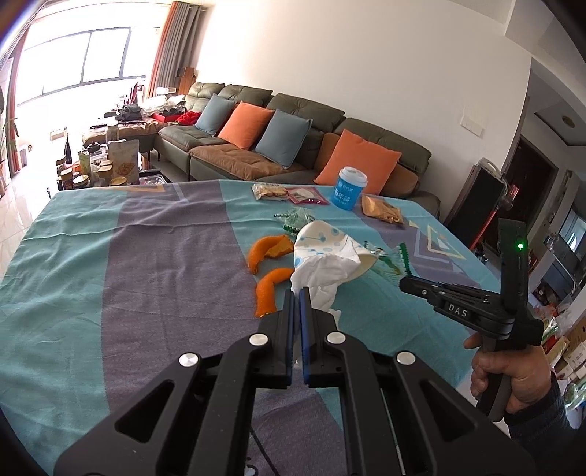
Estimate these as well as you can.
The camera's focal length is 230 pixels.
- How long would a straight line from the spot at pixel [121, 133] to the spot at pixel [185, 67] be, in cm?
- About 204.6 cm
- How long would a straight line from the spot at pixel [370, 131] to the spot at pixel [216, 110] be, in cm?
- About 144.2 cm
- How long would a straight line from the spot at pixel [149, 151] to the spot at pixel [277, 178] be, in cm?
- About 164.9 cm
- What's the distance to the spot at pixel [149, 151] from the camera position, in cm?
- About 189.8 cm
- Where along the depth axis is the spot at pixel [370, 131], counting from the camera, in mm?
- About 1426 mm
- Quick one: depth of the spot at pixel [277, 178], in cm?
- About 131.6 cm
